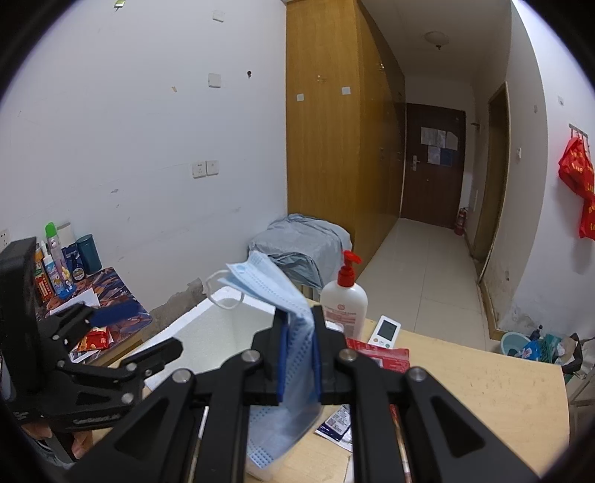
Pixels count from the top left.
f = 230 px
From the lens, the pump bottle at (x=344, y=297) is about 0.3m away.
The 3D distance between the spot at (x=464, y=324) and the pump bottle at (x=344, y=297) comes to 1.7m.
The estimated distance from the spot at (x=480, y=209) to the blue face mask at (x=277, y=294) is 3.1m.
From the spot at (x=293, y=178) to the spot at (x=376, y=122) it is 0.9m.
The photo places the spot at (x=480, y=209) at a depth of 2.1m.
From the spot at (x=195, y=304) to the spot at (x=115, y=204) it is 0.8m.
